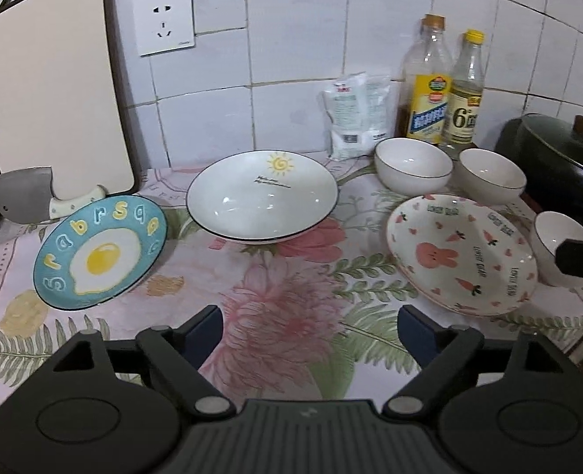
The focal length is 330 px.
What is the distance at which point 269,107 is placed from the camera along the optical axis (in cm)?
50.0

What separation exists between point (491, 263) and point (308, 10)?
0.43 metres

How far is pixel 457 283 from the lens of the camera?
33.8 centimetres

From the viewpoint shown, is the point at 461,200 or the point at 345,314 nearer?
the point at 345,314

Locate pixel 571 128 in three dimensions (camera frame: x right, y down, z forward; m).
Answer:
(0.549, -0.217, 0.448)

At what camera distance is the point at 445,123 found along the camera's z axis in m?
0.54

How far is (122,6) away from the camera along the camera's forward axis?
1.100ft

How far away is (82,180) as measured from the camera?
44.4cm

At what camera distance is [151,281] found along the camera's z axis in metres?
0.36

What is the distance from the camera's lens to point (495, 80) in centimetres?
51.9

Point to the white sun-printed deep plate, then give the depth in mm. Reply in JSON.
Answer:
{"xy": [262, 196], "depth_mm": 466}

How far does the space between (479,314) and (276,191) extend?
316mm

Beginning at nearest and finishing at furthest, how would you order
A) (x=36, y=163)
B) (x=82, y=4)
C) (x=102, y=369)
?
(x=102, y=369)
(x=82, y=4)
(x=36, y=163)

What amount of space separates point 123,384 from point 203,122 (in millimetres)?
493

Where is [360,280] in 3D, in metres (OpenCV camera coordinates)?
(0.076, 0.048, 0.357)

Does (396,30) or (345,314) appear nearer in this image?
(345,314)

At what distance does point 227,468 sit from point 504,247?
43.0cm

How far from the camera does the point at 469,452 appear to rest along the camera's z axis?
42 mm
